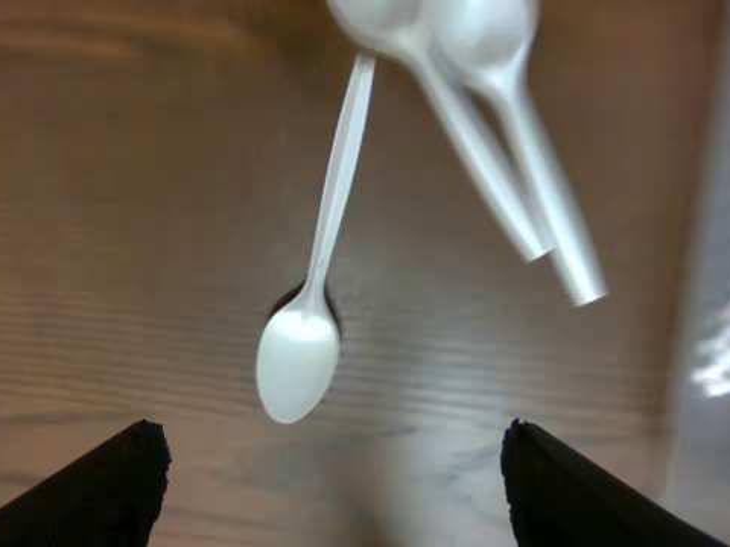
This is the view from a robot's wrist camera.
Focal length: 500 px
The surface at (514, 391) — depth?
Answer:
approx. 24.7 cm
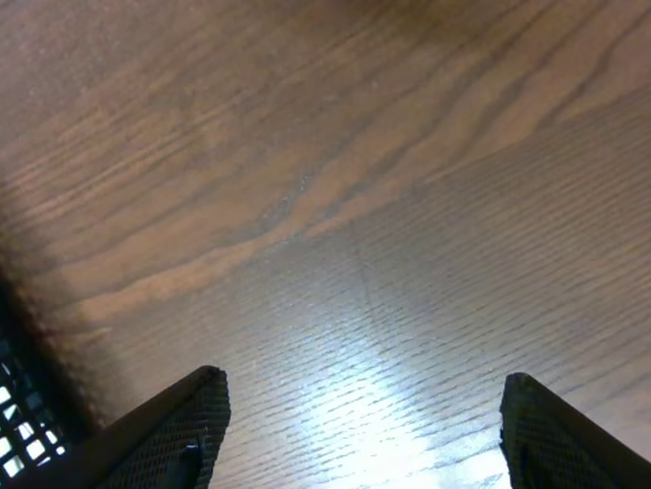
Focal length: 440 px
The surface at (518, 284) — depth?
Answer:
approx. 24.1 cm
